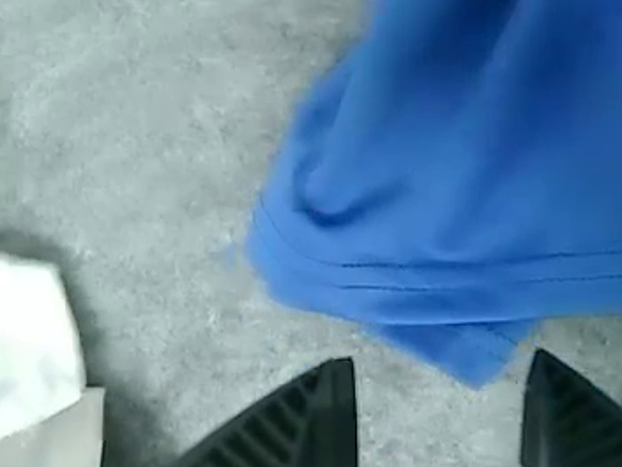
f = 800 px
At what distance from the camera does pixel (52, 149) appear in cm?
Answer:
27.8 cm
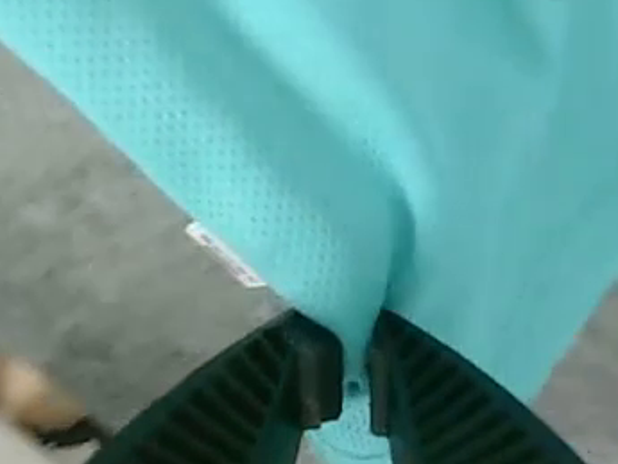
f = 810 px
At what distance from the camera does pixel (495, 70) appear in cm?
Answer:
15.7 cm
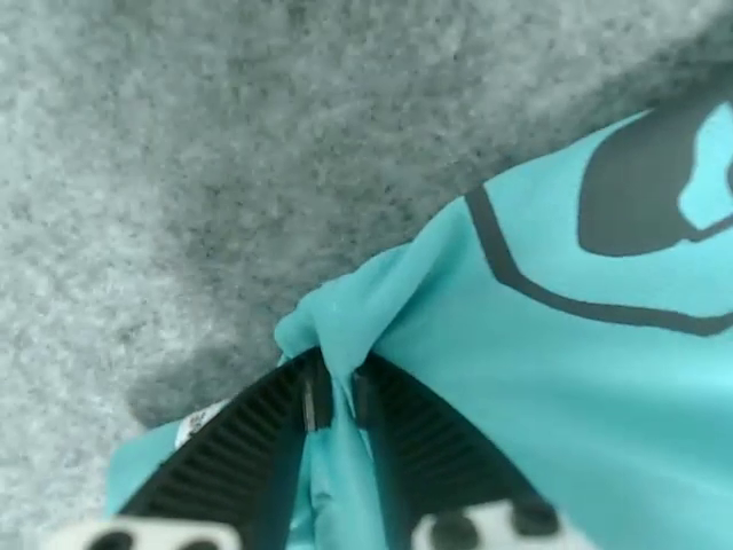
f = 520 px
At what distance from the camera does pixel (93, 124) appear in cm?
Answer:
10.1 cm
